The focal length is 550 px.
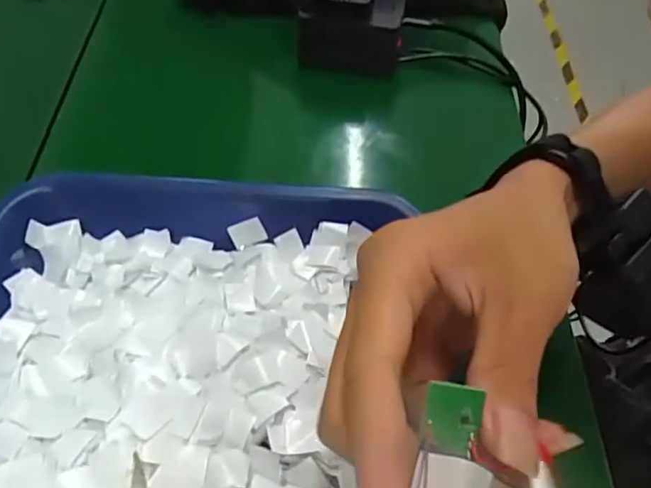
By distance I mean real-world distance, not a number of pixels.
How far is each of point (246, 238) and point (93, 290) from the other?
9.0 cm

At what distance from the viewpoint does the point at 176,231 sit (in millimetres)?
337

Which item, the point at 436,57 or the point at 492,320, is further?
the point at 436,57

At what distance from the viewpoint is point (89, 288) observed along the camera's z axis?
31.2 cm

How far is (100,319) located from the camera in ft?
0.974

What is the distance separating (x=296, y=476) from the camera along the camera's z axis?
24.9cm

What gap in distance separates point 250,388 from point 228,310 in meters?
0.049

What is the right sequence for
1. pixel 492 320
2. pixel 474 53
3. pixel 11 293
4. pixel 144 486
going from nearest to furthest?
pixel 492 320, pixel 144 486, pixel 11 293, pixel 474 53

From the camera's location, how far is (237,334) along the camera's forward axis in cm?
29.0

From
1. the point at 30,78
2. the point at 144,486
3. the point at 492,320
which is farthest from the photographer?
the point at 30,78

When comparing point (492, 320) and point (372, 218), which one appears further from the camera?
point (372, 218)

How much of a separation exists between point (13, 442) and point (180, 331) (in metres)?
0.090

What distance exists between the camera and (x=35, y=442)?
261mm

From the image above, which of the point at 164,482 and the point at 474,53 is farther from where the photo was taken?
the point at 474,53

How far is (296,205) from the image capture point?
12.91 inches

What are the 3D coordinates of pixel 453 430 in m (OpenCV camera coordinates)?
(0.034, 0.049, 0.144)

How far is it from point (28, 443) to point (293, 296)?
0.477 feet

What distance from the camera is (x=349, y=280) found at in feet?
1.052

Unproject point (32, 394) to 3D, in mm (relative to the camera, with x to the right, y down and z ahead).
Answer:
(-146, 75, 276)

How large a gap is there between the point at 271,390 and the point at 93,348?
9.8 centimetres

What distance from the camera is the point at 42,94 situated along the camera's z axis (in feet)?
1.899

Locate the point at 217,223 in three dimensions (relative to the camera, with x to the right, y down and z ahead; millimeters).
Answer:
(-65, -12, 332)

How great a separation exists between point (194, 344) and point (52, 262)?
0.106 metres
